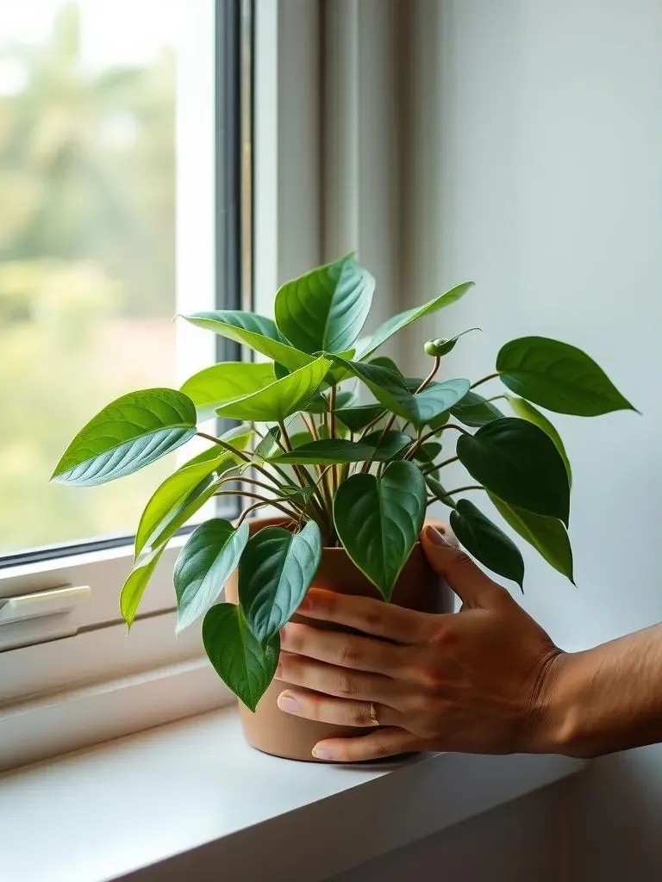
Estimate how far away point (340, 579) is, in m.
0.789
